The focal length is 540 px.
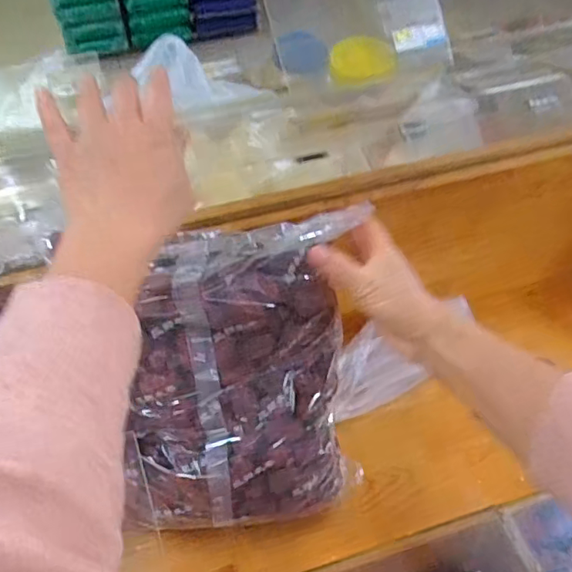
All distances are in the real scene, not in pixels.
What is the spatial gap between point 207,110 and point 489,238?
1.437ft

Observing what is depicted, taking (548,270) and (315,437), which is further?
(548,270)

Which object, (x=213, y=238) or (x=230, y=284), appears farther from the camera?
(x=213, y=238)

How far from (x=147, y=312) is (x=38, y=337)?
203mm

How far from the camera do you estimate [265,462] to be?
18.53 inches

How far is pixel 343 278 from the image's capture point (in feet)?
1.372

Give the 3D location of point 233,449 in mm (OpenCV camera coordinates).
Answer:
(-44, 139, 461)

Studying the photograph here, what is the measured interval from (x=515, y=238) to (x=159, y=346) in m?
0.474

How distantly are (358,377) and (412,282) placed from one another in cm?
21.5

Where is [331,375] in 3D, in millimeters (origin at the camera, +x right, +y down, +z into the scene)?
(42, 84, 506)

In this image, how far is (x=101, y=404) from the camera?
0.753ft

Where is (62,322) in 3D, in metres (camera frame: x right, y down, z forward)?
(-0.097, 0.016, 0.235)

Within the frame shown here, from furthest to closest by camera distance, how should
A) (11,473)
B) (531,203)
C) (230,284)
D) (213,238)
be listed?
(531,203) > (213,238) > (230,284) > (11,473)

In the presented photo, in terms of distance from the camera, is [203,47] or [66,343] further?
[203,47]

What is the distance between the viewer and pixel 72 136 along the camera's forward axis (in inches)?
14.13

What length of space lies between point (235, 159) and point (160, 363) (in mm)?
304

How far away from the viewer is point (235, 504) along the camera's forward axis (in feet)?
1.571

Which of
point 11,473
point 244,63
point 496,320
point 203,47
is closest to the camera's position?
point 11,473

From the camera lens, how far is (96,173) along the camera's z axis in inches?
13.30

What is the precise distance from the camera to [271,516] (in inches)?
19.53

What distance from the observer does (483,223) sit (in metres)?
0.669

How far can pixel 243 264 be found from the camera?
412mm

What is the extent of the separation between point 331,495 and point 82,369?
1.135ft
